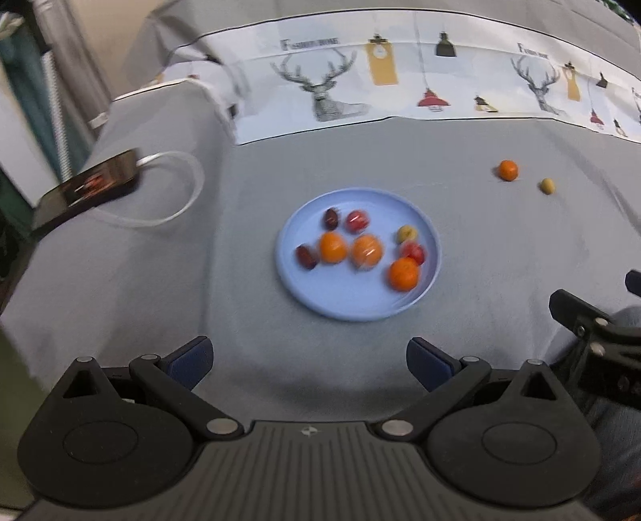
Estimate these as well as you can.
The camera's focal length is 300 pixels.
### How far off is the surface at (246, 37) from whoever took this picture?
50.3 cm.

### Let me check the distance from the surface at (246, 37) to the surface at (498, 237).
63.7 cm.

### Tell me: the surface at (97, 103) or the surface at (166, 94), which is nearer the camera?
The surface at (166, 94).

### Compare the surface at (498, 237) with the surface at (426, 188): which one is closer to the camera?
The surface at (498, 237).

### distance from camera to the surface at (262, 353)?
32.4 cm.

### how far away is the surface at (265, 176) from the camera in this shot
49.5 cm.

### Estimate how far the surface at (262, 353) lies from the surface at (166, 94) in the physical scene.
44.0 cm.

